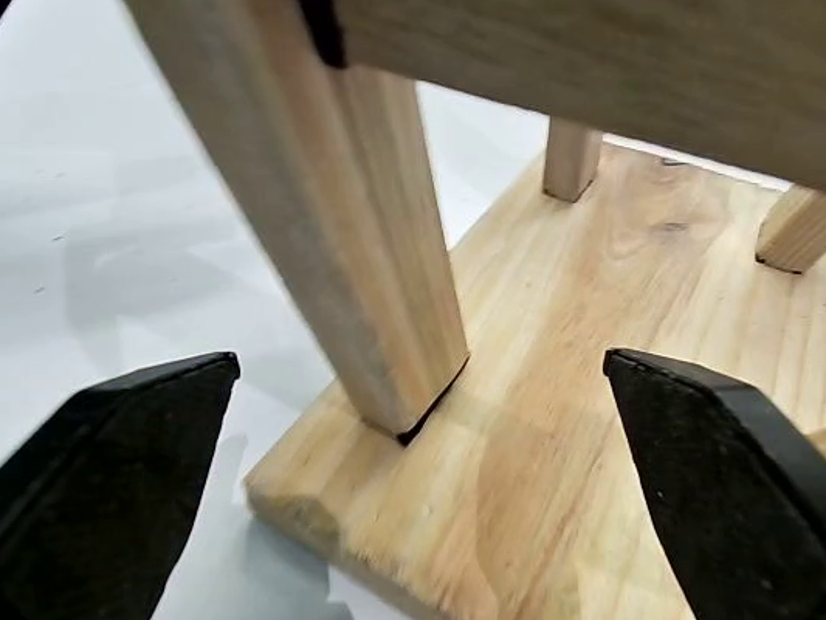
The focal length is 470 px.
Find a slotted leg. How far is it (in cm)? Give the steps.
Position in the image: (572, 143)
Endpoints: (546, 156), (596, 166)
Size in pixels = √((596 - 546)² + (166 - 156)²) = 51 px
True size ≈ 2.4 cm
Depth = focal length × true size / size in pixels = 470 × 2.4 / 51 = 22.1 cm
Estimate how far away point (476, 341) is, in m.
0.168
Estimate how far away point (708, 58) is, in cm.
5.4
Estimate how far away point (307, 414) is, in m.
0.148
